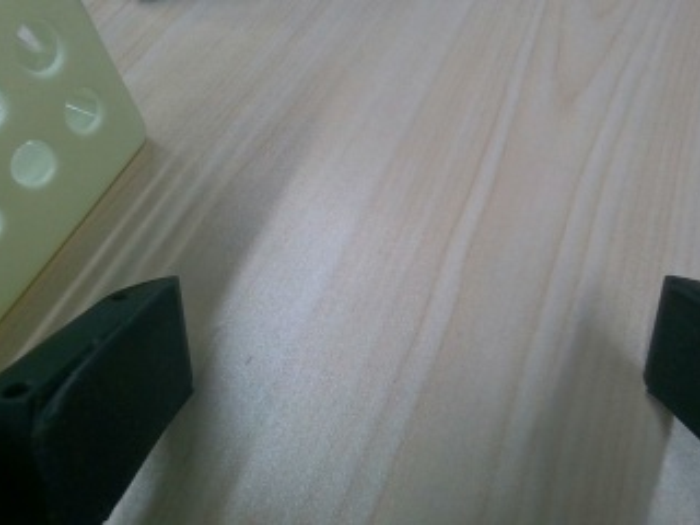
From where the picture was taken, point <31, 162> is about 9.3 centimeters away.
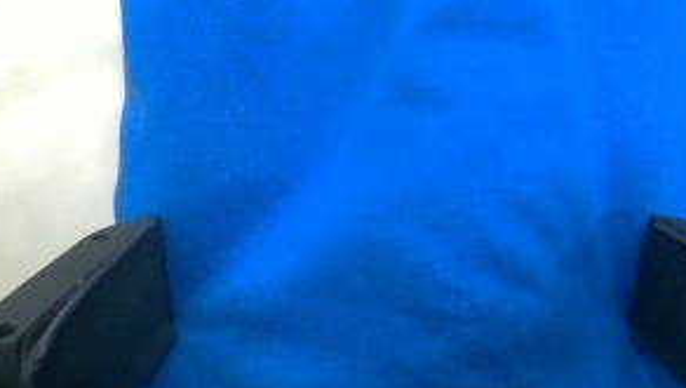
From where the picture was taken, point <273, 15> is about 9.2 centimeters away.
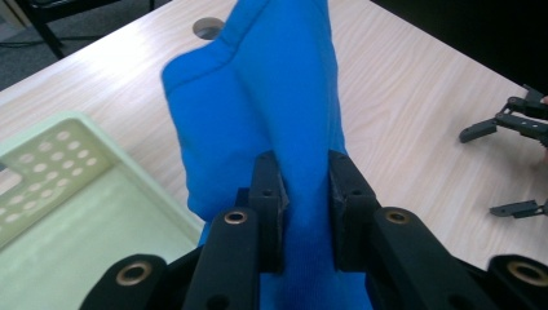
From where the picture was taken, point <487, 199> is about 32.8 centimeters away.
